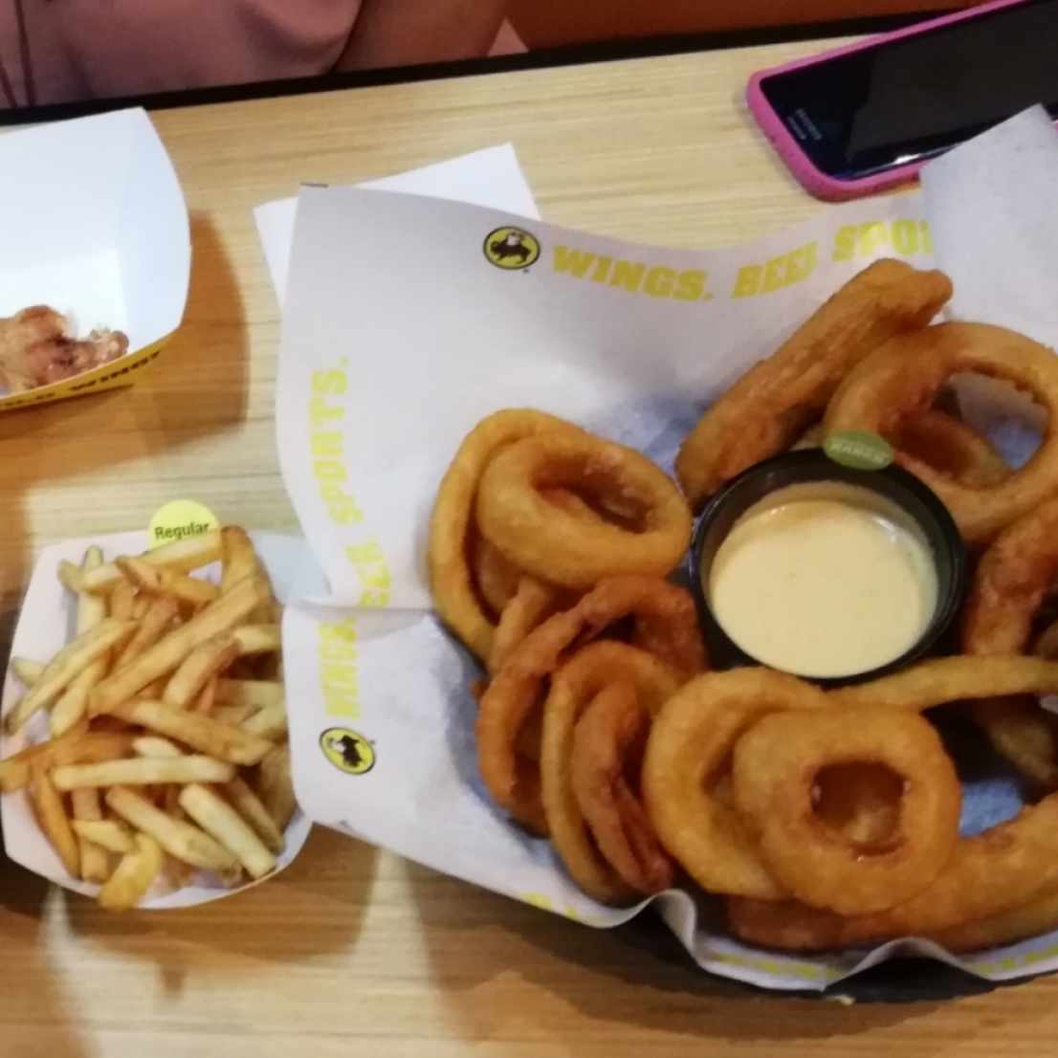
Prompt: How far from the camera would you say the onion ring located at (978, 869) is? Answer in a sentence.
Response: The estimated depth of the onion ring located at (978, 869) from the camera is 18.3in.

Prompt: Work out how far the black plastic sauce cup is from the camera's viewpoint. Answer in a sentence.
Response: The z-distance from the camera to the black plastic sauce cup is 22.0in.

Prompt: Please determine how far apart the onion ring located at (978, 869) and the black plastic sauce cup located at (838, 474) are. Answer in a sentence.
Response: The straight-line distance between the onion ring located at (978, 869) and the black plastic sauce cup located at (838, 474) is 5.5in.

Prompt: How much distance lies between the spot at pixel (578, 460) and the ranch dipping sauce located at (823, 580), point to point? Answer in a sentence.
Response: The 3D distance between the spot at pixel (578, 460) and the ranch dipping sauce located at (823, 580) comes to 3.1in.

Prompt: depth of the ranch dipping sauce
Answer in a sentence.
Response: The distance between the lens and the ranch dipping sauce is 21.9in.

